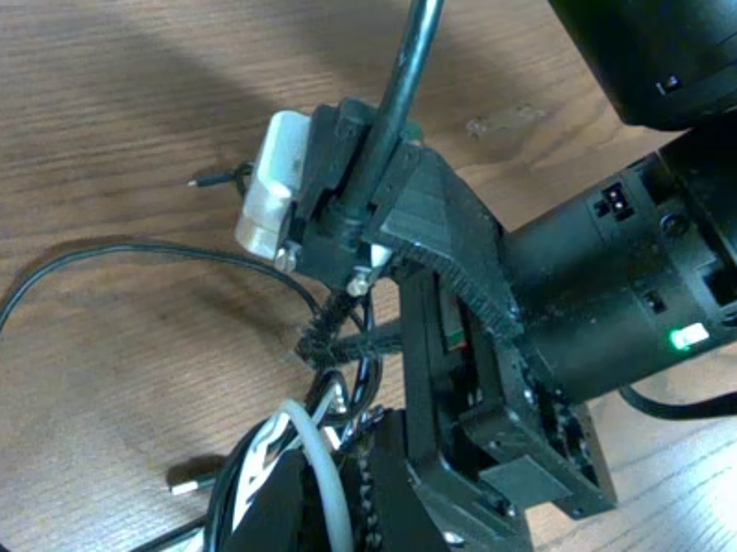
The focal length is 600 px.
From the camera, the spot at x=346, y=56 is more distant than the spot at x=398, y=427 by 275 mm.
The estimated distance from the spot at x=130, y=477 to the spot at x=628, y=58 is 295 mm.
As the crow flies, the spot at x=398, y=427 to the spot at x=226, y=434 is 201 mm.
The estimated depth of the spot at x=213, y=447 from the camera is 329 mm.
